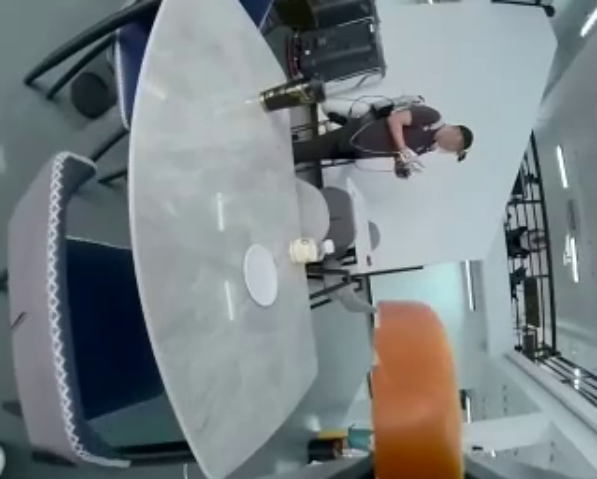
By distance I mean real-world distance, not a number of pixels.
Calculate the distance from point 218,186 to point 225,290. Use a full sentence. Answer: Between point 218,186 and point 225,290, the distance is 0.210 m.
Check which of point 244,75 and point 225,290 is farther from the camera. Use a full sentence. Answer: Of the two, point 244,75 and point 225,290, the farther is point 244,75.
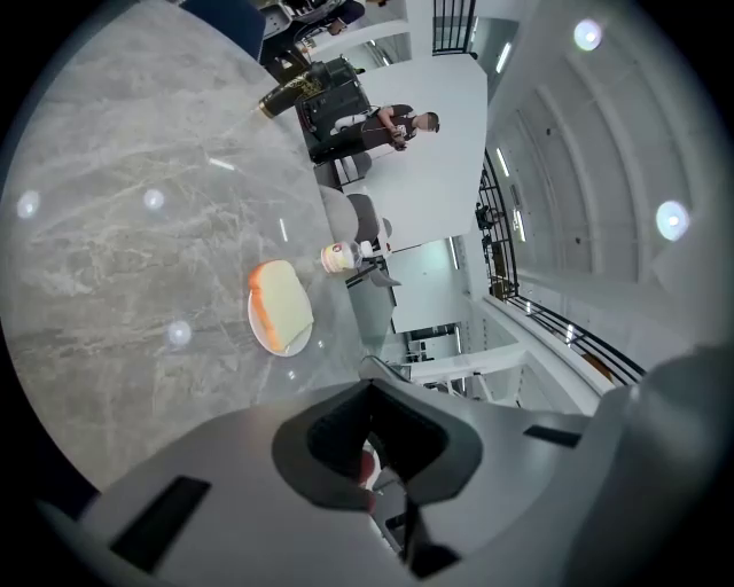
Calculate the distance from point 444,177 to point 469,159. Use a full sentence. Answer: Between point 444,177 and point 469,159, the distance is 0.559 m.
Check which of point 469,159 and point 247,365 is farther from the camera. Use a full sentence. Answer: Of the two, point 469,159 and point 247,365, the farther is point 469,159.
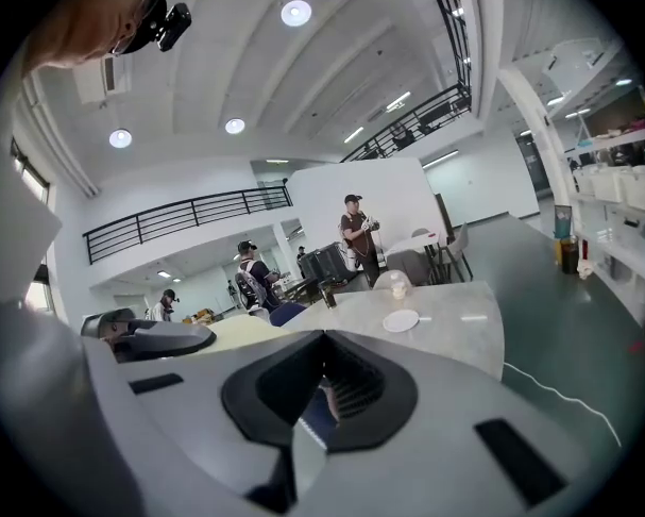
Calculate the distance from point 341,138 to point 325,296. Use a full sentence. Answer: Between point 341,138 and point 325,296, the distance is 8.344 m.
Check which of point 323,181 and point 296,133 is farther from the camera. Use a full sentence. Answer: Of the two, point 323,181 and point 296,133, the farther is point 296,133.
